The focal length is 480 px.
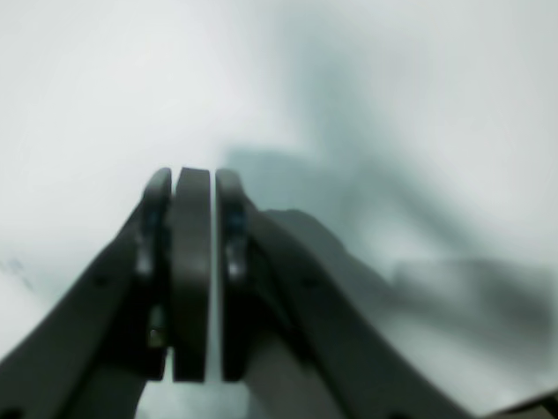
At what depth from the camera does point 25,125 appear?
170 mm

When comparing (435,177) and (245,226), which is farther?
(435,177)

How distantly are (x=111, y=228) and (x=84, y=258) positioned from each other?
1.6 cm

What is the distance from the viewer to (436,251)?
166mm

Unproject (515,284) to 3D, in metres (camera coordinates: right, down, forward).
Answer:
(0.074, 0.024, 0.165)

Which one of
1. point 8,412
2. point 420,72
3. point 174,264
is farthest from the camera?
point 420,72

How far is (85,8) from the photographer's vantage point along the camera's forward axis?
0.543 feet

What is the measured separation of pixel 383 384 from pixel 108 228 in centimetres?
13.2

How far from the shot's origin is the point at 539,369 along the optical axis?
0.167 m

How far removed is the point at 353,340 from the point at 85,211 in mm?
130

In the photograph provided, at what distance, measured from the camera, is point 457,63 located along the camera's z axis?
0.530ft

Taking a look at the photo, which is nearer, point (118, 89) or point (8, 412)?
point (8, 412)

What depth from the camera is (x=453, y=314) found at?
0.548 ft

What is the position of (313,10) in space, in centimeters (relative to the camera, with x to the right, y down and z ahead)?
(1.0, -6.3, 16.3)

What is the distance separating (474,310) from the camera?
0.167 m

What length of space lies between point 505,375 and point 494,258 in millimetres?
39

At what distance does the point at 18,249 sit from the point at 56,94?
0.199ft

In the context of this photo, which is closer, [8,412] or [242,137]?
[8,412]

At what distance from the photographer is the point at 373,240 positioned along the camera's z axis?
0.167m

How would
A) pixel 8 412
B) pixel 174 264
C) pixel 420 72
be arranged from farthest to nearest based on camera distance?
pixel 420 72 → pixel 174 264 → pixel 8 412

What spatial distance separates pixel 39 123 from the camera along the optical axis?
0.555 feet

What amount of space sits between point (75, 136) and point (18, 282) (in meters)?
0.062

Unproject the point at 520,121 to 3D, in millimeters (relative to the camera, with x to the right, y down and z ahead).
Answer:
(72, -26, 162)
